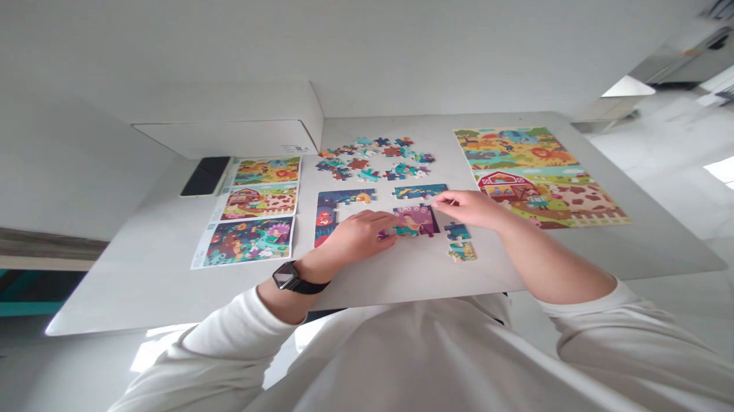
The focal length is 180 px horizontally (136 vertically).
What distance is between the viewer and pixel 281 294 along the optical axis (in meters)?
0.27

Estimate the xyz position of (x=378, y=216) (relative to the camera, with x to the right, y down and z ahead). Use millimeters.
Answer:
(21, 24, 323)

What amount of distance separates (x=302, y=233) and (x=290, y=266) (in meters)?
0.13

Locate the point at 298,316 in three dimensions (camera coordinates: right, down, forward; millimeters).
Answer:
(-97, 211, 270)

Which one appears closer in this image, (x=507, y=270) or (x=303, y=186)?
(x=507, y=270)

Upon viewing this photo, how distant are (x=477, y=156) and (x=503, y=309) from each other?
548 mm

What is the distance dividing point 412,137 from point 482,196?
15.06 inches

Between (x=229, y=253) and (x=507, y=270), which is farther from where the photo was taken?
(x=229, y=253)

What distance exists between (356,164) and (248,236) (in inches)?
13.06

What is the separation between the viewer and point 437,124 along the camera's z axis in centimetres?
59.6

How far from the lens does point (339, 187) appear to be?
471 millimetres

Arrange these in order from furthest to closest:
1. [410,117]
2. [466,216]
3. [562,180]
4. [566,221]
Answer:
[410,117], [562,180], [566,221], [466,216]

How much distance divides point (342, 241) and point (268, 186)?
317 mm

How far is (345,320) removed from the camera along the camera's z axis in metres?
0.38

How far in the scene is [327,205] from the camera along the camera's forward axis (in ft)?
1.45

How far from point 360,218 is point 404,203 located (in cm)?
14.7

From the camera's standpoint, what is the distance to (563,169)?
43.7 centimetres

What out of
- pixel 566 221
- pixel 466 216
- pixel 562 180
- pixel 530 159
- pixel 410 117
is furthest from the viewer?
pixel 410 117

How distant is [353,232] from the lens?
0.966ft

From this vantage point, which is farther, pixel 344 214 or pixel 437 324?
pixel 344 214

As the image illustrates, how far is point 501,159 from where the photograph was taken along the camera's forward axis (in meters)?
0.48

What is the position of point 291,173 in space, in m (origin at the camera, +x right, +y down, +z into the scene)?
(-0.191, -0.110, 0.513)

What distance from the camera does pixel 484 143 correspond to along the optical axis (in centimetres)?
51.9
